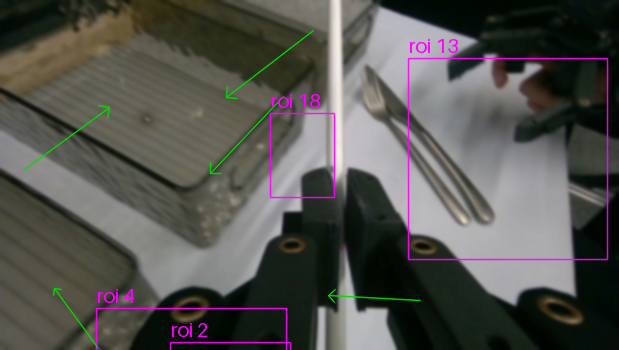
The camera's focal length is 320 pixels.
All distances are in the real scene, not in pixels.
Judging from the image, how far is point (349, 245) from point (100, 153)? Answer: Approx. 16.9 cm
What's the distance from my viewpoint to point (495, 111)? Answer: Approx. 37.1 cm
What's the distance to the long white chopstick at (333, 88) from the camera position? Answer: Approx. 13.3 cm
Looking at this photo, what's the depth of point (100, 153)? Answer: Approx. 18.7 cm
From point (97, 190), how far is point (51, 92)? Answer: Approx. 13.2 cm
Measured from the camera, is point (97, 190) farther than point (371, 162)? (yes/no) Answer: No
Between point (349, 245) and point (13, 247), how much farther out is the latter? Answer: Approx. 11.6 cm
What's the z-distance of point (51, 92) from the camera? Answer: Approx. 29.9 cm
